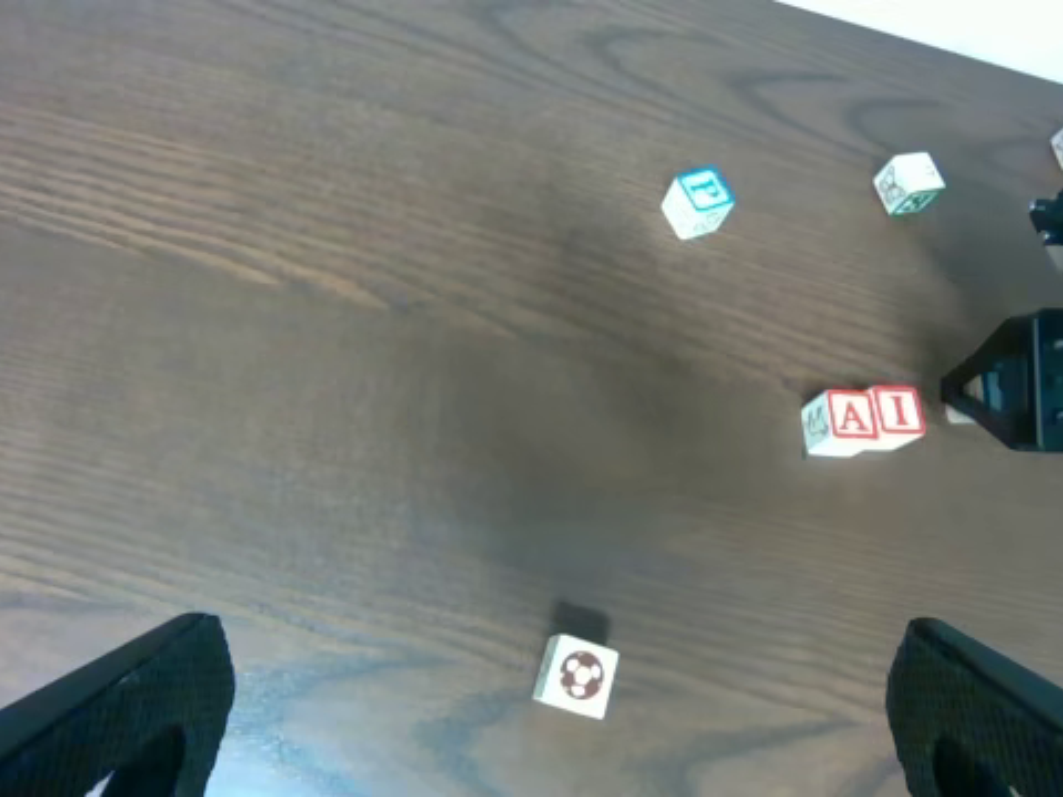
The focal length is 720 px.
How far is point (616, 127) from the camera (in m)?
0.494
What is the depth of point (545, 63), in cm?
50.4
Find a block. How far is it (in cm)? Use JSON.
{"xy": [576, 667], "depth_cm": 33.2}
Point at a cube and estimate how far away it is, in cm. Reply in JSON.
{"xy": [911, 184], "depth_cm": 48.7}
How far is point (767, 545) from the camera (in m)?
0.402
